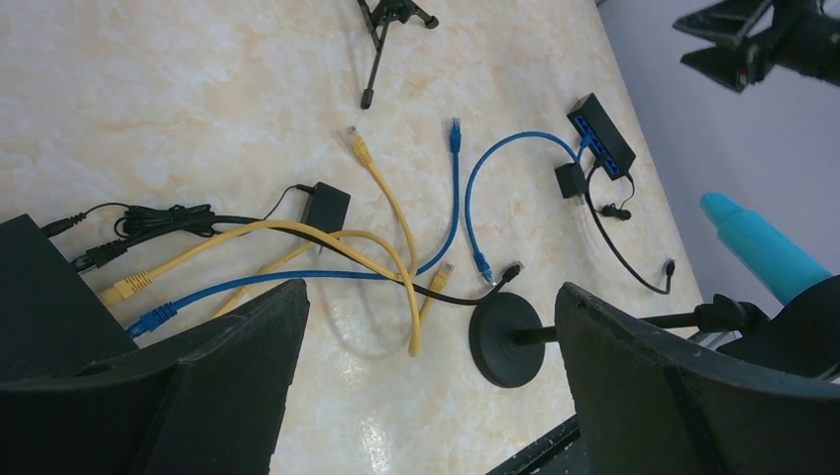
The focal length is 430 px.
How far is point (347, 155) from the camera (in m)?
0.453
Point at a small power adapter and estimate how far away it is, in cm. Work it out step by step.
Position in the image: (328, 203)
Edge pixels: (307, 202), (345, 214)
Size in the image = sqrt((345 - 307)**2 + (214 - 202)**2) = 40 px
Actual size ~ 3.7 cm
Depth = focal length * actual size / size in the image = 430 * 3.7 / 40 = 39.8 cm
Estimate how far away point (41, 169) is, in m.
0.305
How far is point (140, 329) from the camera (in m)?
0.300
